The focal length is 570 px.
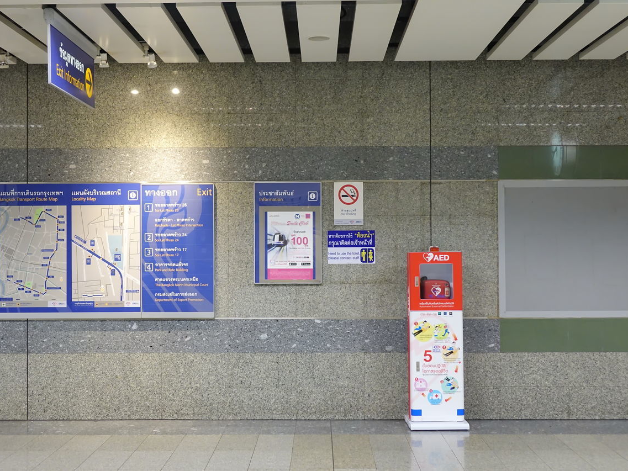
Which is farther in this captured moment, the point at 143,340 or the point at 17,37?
the point at 143,340

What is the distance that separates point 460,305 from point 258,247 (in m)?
1.91

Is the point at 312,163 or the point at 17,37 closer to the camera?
the point at 17,37

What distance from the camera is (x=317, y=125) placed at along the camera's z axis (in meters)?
5.40

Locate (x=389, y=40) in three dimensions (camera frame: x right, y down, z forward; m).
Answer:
(0.65, -1.68, 4.95)

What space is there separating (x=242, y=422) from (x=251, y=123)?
278 cm

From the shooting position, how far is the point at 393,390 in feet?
17.5

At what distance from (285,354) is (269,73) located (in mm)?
2656

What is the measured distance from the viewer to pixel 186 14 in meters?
4.15

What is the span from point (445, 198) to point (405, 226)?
0.46 m

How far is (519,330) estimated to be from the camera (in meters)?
5.35

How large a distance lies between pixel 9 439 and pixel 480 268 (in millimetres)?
4420

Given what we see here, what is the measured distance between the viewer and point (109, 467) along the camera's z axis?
4163 millimetres

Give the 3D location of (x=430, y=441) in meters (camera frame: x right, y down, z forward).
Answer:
(0.96, 1.70, 4.73)

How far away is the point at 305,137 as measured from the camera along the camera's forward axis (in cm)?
539

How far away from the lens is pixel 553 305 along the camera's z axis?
537 cm

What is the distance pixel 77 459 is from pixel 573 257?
182 inches

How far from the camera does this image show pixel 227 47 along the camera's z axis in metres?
4.85

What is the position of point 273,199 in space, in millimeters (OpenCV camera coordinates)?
(-384, -343, 5363)

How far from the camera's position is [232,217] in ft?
17.7

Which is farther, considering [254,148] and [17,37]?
[254,148]
